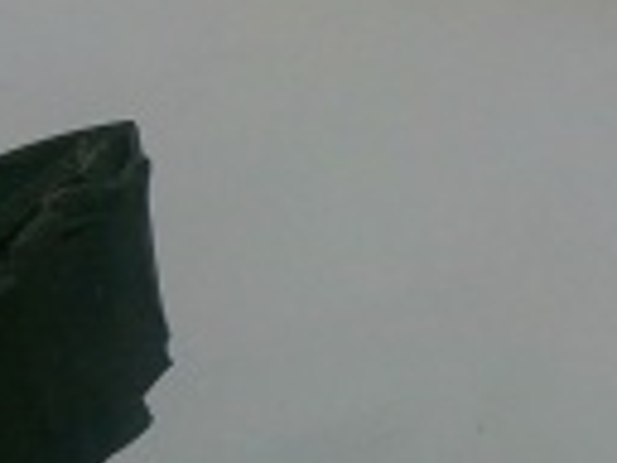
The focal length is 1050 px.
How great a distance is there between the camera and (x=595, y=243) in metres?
0.21

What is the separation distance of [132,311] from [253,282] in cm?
13.5

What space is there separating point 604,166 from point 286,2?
107 mm

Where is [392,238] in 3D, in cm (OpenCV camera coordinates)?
(1.8, 0.1, 22.5)

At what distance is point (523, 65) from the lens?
0.852 feet

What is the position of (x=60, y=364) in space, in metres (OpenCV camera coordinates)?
(-0.016, 0.009, 0.080)

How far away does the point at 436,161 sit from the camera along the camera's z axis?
0.785 ft

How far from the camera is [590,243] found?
8.43 inches

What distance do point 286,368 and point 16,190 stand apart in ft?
0.42

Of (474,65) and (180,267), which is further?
(474,65)

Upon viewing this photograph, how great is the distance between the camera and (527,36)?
0.880 feet

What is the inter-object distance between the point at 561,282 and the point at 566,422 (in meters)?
0.03

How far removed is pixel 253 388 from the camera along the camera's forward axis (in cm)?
20.4

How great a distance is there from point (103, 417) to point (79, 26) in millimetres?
224

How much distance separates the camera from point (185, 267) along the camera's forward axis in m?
0.23

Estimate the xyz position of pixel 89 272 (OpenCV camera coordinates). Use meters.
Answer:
(-0.015, 0.003, 0.082)

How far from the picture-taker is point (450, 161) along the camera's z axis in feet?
0.78

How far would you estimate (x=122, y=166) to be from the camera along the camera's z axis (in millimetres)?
86

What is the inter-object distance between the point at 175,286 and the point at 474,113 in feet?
0.26
